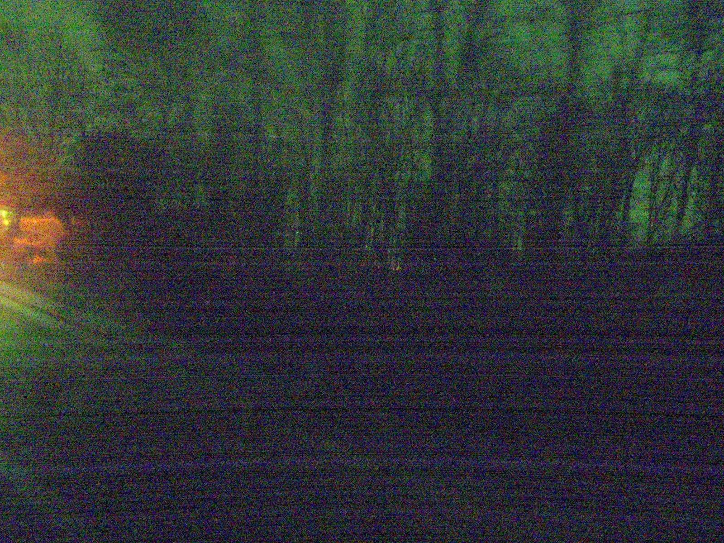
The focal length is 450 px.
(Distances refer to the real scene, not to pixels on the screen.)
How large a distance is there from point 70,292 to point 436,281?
10.8 m

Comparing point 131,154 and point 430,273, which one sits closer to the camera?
point 430,273

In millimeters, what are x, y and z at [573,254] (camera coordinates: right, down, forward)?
(2778, -217, 5748)

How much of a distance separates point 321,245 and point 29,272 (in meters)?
11.9

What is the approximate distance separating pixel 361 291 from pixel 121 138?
14.1m

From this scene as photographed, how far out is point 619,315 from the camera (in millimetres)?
5240

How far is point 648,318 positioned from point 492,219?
2606mm

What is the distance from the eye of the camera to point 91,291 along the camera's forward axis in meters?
12.6

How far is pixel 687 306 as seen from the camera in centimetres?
517

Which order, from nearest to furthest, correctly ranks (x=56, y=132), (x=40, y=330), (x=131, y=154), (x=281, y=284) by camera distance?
(x=40, y=330) < (x=281, y=284) < (x=131, y=154) < (x=56, y=132)

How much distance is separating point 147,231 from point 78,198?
3.10 meters

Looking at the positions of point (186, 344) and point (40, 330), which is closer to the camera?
point (40, 330)

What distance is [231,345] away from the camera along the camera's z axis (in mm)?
9230

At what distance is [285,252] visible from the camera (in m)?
8.37

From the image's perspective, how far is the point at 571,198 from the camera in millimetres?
8582

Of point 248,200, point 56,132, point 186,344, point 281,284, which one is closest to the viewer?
point 281,284

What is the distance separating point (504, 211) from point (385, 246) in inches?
111

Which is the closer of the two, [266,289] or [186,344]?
[266,289]

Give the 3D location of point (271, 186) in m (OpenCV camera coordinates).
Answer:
(-3.09, -2.80, 15.56)

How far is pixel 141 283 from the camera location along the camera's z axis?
14.8 metres

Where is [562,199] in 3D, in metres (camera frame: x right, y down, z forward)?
(3.87, -1.34, 8.47)

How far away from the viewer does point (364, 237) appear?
26.2ft

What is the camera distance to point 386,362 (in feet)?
24.5
